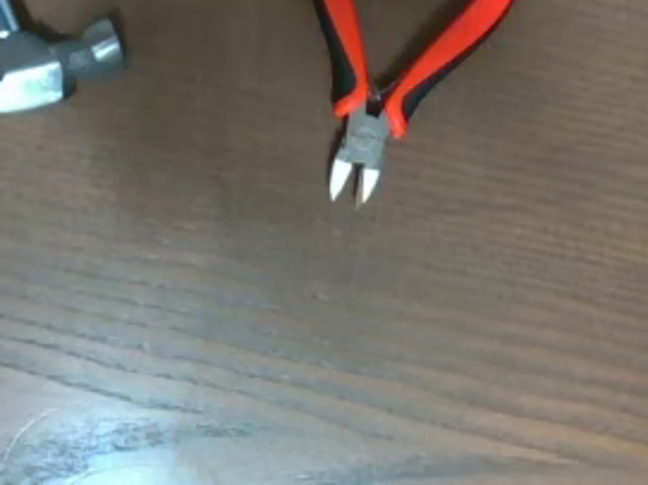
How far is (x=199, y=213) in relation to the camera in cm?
25.1

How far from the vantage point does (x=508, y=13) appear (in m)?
0.264

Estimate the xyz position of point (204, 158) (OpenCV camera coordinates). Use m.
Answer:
(-0.039, -0.027, 0.251)

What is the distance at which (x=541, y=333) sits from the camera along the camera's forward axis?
0.881 feet

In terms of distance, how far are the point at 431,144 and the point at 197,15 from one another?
0.087 m

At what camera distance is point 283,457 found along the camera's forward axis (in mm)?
257

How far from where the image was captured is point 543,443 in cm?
27.0

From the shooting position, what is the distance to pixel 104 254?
247 mm

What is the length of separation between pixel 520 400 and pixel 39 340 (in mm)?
162

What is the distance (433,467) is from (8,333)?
0.148 metres

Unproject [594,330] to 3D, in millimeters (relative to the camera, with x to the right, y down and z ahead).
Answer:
(92, 31, 271)

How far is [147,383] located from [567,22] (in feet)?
0.604

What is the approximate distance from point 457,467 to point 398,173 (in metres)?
0.102

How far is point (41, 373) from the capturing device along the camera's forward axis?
24.5 cm

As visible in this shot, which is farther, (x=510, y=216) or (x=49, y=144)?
(x=510, y=216)

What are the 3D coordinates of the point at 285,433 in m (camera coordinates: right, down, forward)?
(-0.013, 0.064, 0.257)

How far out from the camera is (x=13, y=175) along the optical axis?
24.2 centimetres

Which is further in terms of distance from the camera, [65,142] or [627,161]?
[627,161]

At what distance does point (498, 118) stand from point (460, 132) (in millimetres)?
14

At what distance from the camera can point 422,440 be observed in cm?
26.4

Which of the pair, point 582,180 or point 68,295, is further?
point 582,180
